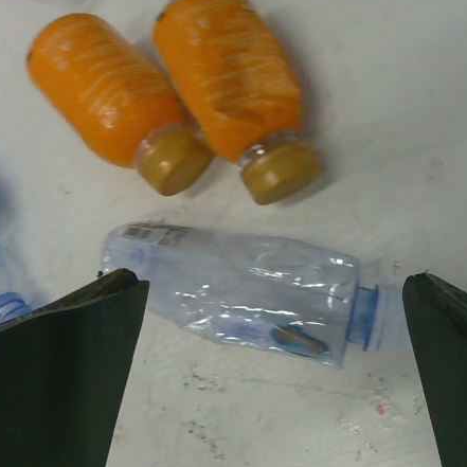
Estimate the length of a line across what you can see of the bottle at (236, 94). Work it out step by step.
Real span ≈ 5.8 cm
Opposite edges: (196, 117), (289, 65)
Span in the image = sqrt((289 - 196)^2 + (117 - 65)^2) = 107 px
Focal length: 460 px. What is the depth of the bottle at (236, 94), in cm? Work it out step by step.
Depth = focal length * real span / span in the image = 460 * 5.8 / 107 = 24.9 cm
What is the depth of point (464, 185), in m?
0.239
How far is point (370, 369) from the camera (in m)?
0.244
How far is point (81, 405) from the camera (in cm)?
10.3
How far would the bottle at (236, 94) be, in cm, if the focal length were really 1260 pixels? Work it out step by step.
Depth = focal length * real span / span in the image = 1260 * 5.8 / 107 = 68.3 cm
